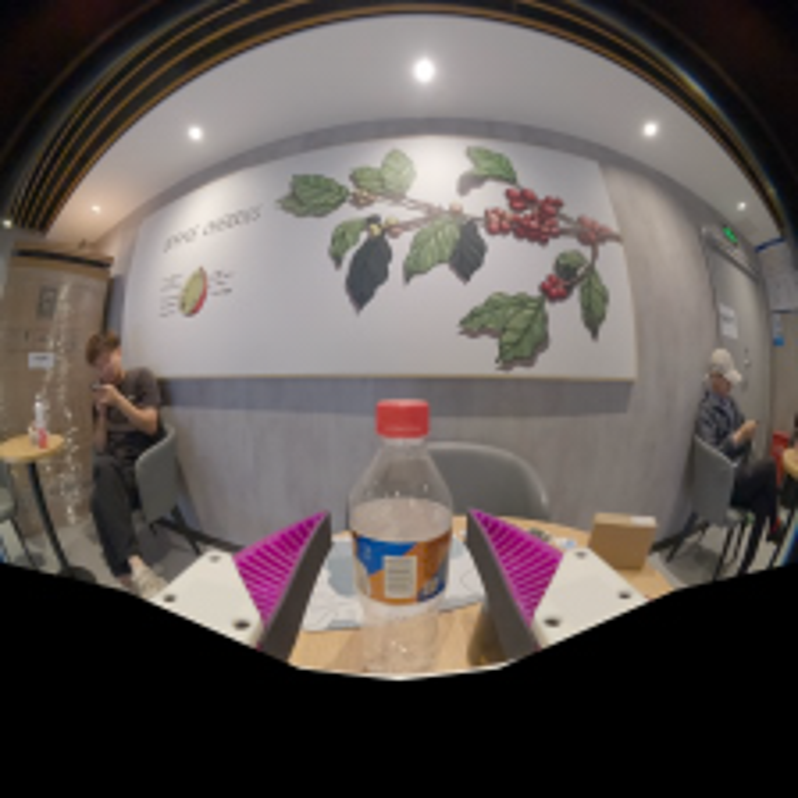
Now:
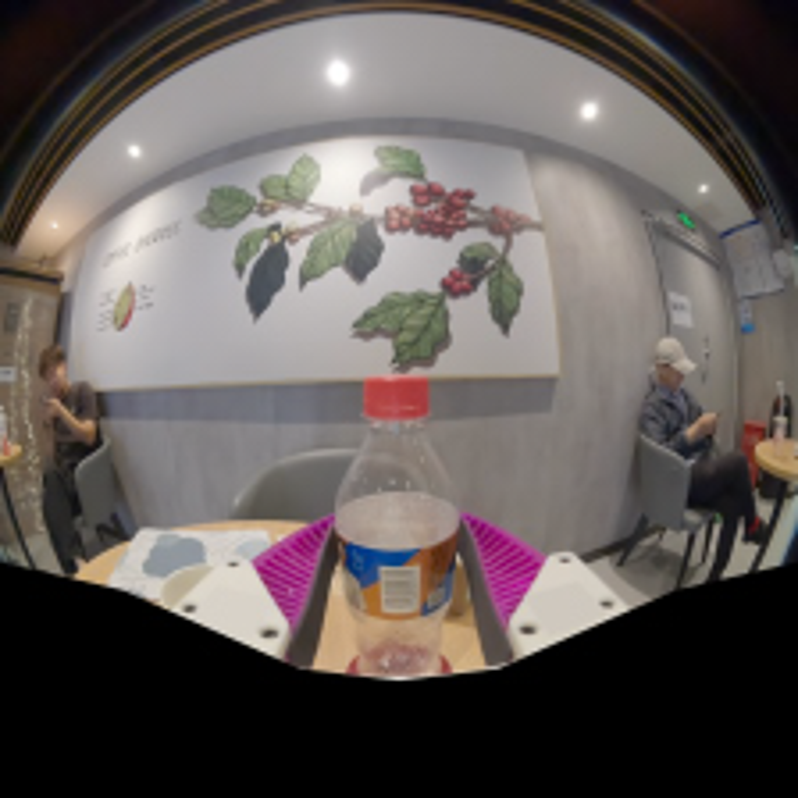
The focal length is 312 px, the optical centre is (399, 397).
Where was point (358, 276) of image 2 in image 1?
[463, 275]
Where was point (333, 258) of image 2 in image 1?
[437, 255]
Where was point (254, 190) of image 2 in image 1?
[345, 180]
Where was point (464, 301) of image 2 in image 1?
[560, 305]
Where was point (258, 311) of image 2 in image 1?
[360, 303]
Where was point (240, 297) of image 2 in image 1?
[339, 287]
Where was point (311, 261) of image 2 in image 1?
[415, 257]
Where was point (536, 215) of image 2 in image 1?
[615, 227]
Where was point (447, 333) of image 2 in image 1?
[546, 335]
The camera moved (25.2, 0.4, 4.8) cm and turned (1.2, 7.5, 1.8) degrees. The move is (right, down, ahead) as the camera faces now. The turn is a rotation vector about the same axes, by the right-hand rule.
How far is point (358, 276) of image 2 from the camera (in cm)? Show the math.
Match in image 1: (463, 275)
Lens distortion: too large to triangulate
Depth by eye ~ 117.5 cm
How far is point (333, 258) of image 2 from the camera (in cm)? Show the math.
Match in image 1: (437, 255)
Lens distortion: too large to triangulate
Depth by eye ~ 116.6 cm
